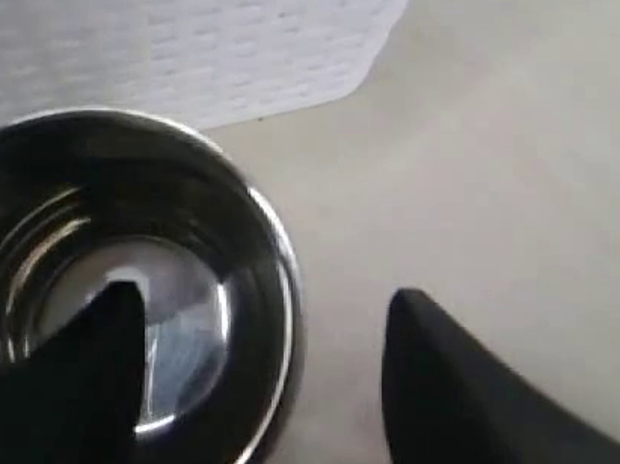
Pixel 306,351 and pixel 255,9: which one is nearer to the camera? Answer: Pixel 255,9.
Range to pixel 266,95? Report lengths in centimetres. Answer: About 19.6 cm.
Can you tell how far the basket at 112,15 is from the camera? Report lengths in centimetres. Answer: About 13.5 cm.
